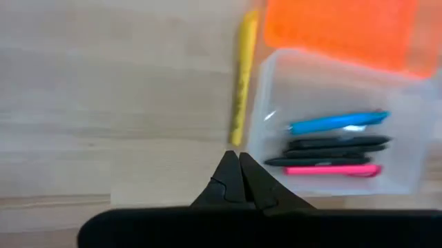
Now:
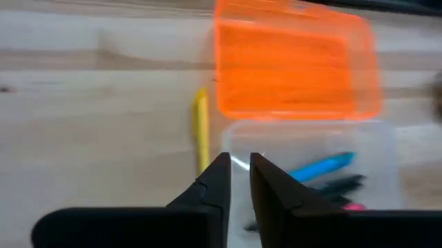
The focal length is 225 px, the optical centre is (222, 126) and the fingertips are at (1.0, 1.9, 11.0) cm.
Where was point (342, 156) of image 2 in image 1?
[374, 113]
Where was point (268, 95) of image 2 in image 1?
[318, 32]
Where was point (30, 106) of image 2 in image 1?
out of view
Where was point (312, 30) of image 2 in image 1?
out of view
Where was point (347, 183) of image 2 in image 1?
[370, 142]
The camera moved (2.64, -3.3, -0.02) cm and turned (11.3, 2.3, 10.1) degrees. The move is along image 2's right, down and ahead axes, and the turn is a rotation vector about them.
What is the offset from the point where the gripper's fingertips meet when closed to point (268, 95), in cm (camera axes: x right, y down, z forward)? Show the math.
Same point in image 1: (318, 32)
Lens distortion: small
With the camera's turn undone = (318, 32) rotated by (-11.3, -2.3, -10.1) degrees = (289, 68)
Shift in y = 68 − 95 = -27 px
Pixels from centre = 68 − 126 = -58 px
Depth = (focal length × move down − pixels from centre × move ahead) ÷ shift = (225 × (-3.3) − (-58) × (-0.02)) ÷ (-27) = (-742.5 − 1.16) ÷ (-27) = -743.66 ÷ (-27) = 27.5 cm
Right of the camera = (x − centre x) × depth ÷ focal length = (268 − 222) × 27.5 ÷ 225 = 5.6 cm
Down from the camera = (y − centre y) × depth ÷ focal length = (95 − 126) × 27.5 ÷ 225 = -3.8 cm
Offset = (right, down, depth) − fingertips = (5.6, -3.8, 27.5) − (1.0, 1.9, 11.0) = (4.6, -5.7, 16.5) cm
Would closing now pinch that exact spot? no
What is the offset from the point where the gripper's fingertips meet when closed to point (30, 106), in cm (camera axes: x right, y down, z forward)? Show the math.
Same point in image 1: out of view, so can't triangulate
Estimated depth ≈ 19.7 cm
Right of the camera ≈ -17.1 cm
Down from the camera ≈ -1.7 cm
Offset = (right, down, depth) − fingertips = (-17.1, -1.7, 19.7) − (1.0, 1.9, 11.0) = (-18.1, -3.6, 8.7) cm
Would closing now pinch that exact spot? no
